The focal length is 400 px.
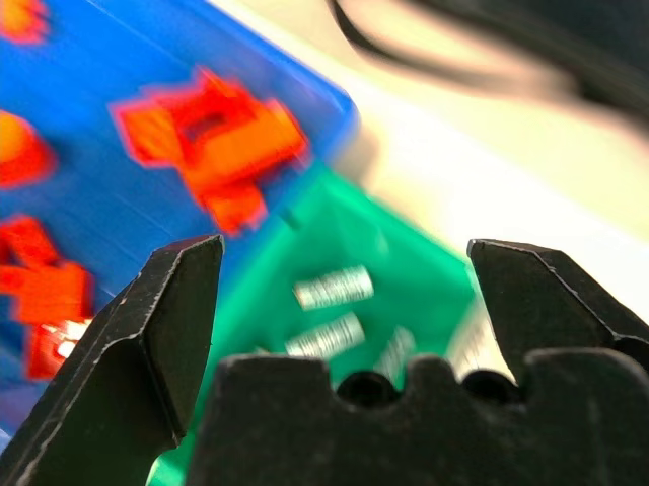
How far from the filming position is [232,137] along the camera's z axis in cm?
21.7

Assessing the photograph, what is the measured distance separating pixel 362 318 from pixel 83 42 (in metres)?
0.25

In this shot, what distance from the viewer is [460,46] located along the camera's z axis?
0.979ft

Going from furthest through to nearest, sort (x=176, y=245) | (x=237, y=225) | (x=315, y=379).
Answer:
1. (x=237, y=225)
2. (x=176, y=245)
3. (x=315, y=379)

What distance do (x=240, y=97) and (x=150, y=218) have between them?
87mm

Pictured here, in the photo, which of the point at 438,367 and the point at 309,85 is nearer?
the point at 438,367

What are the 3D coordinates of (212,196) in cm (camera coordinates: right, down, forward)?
(-5.8, -2.5, 21.8)

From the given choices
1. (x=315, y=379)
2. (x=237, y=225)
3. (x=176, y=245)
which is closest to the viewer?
(x=315, y=379)

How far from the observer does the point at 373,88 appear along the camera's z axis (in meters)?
0.29

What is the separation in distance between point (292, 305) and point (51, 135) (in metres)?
0.18

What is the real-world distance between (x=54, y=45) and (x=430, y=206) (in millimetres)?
264

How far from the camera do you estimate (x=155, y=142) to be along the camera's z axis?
0.21 metres

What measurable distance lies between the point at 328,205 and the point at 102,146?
143 millimetres

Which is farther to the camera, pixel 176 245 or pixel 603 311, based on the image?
pixel 176 245

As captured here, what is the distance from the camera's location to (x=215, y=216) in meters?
0.22

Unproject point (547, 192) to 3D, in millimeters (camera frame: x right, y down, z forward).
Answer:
(167, -37, 292)

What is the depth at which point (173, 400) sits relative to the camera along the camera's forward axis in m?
0.07

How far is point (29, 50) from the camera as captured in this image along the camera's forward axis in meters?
0.25

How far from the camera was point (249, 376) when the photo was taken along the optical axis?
5.0 centimetres

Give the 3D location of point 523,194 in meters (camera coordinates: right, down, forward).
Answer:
(0.148, -0.034, 0.287)

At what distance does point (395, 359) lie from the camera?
0.22 m

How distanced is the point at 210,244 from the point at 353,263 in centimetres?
15.3

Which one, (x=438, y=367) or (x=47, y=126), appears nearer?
(x=438, y=367)
